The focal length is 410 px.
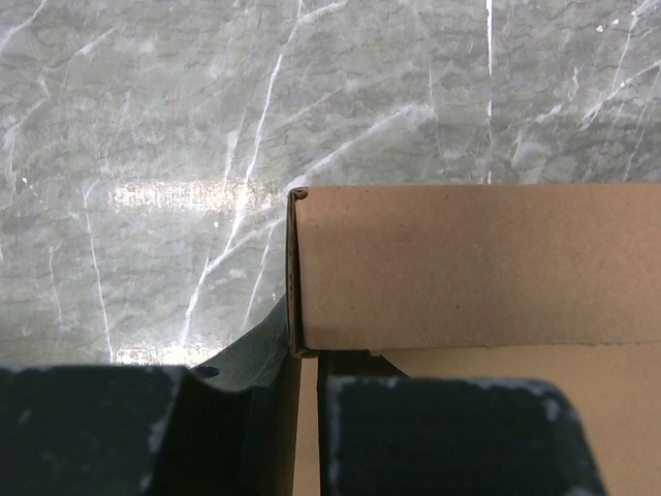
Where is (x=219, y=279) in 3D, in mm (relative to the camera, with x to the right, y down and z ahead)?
(-60, 16, 222)

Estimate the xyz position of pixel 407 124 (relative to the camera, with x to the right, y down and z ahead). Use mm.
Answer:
(44, -72, 229)

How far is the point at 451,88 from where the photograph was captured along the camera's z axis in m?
0.231

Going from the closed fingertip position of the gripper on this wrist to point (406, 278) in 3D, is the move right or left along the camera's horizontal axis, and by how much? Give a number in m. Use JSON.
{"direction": "right", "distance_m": 0.023}

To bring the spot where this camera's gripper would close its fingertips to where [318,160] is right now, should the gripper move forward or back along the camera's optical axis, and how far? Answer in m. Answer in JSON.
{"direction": "forward", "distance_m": 0.076}

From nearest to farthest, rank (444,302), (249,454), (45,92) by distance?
1. (249,454)
2. (444,302)
3. (45,92)

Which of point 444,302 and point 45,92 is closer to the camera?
point 444,302

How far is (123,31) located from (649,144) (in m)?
0.311

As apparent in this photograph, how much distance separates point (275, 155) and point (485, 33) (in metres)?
0.141

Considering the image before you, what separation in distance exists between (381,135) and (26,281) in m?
0.207

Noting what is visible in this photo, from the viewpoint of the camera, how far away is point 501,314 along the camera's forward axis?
87 millimetres

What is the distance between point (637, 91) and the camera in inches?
9.53

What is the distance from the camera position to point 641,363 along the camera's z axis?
212 millimetres

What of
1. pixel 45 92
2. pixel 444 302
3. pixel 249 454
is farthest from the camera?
pixel 45 92

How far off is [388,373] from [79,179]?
0.208 metres

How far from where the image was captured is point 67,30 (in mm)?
210

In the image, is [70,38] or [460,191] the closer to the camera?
[460,191]

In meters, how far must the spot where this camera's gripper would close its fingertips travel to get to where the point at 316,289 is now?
0.062

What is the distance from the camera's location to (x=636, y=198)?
8.9 centimetres

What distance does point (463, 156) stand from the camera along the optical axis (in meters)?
0.233

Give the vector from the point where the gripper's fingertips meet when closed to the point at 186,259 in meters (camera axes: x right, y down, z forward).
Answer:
(-0.072, -0.013, 0.070)

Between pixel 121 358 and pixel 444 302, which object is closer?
pixel 444 302

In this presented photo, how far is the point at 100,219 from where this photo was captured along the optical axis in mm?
215

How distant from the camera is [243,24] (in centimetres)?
21.9

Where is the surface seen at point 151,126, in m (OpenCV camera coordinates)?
(-0.096, -0.067, 0.216)

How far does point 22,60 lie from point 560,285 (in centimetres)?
26.5

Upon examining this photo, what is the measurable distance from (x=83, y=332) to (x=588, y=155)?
30.6 cm
